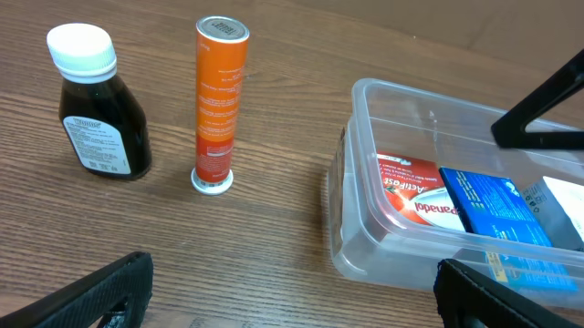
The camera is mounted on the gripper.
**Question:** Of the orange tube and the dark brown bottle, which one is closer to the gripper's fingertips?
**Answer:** orange tube

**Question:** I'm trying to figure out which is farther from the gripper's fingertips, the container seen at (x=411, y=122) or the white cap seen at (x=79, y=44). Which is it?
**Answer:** container

